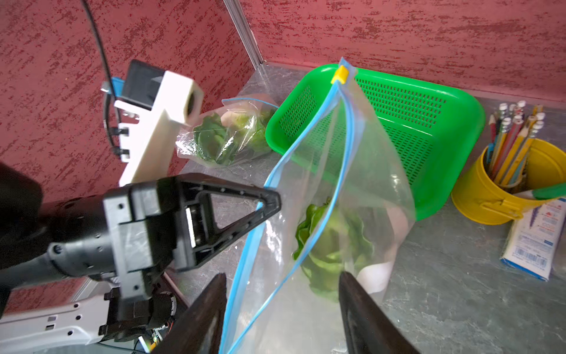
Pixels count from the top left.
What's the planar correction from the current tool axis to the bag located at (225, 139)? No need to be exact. Left: 132 mm, down: 54 mm
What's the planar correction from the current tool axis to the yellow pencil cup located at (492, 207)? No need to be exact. Right: 318 mm, down: 88 mm
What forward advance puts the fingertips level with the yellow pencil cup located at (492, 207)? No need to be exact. 185 mm
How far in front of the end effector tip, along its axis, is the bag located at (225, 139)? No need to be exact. 389 mm
